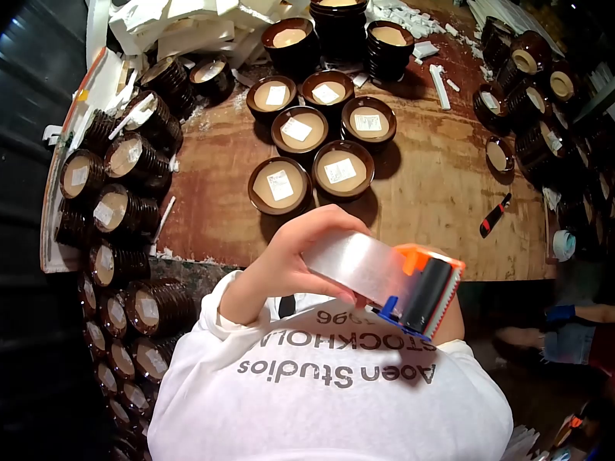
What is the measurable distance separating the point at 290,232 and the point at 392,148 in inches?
23.37

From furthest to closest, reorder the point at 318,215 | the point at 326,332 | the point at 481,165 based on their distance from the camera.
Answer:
the point at 481,165, the point at 326,332, the point at 318,215

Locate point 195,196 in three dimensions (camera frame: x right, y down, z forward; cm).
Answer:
(-36.5, -11.0, 70.2)

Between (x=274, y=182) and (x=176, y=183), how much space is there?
39.2cm

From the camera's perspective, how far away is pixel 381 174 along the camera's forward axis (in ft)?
2.148

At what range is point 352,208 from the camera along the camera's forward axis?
0.651 metres

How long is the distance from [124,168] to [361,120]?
67.3 cm

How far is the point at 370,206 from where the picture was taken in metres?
0.652

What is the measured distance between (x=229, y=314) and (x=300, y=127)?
1.673 ft

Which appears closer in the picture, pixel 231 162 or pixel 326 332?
pixel 326 332

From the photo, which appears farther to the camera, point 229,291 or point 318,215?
point 229,291

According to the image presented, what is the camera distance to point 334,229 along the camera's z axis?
0.630 ft

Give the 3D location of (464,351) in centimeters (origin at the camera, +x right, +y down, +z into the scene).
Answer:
(24.2, 18.4, 26.7)

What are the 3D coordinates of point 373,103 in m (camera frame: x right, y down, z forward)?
(0.172, -0.329, 0.534)

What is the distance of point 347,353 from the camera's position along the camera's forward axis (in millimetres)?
221

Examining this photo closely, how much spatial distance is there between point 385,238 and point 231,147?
55.6 cm

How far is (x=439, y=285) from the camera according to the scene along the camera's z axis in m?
0.141

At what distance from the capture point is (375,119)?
1.891 feet

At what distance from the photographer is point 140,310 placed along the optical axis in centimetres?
49.5

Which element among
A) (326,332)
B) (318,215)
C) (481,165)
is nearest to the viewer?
(318,215)

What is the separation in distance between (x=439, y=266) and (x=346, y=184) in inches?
17.65

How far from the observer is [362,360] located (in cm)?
21.3
